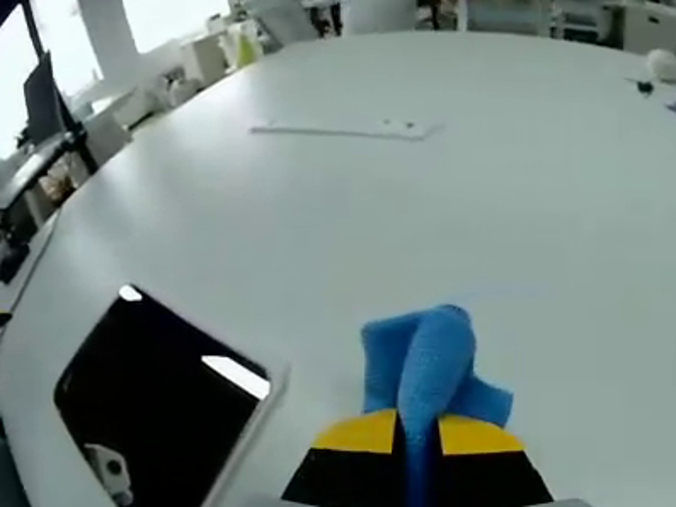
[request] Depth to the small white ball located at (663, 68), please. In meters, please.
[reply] 0.382
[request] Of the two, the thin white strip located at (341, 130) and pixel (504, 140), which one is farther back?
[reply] thin white strip located at (341, 130)
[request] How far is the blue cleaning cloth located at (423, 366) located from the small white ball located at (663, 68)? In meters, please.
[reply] 0.722
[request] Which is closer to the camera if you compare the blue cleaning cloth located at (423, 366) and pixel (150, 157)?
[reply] blue cleaning cloth located at (423, 366)
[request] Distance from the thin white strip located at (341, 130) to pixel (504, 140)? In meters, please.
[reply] 0.209
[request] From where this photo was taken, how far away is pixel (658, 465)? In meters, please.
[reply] 0.109
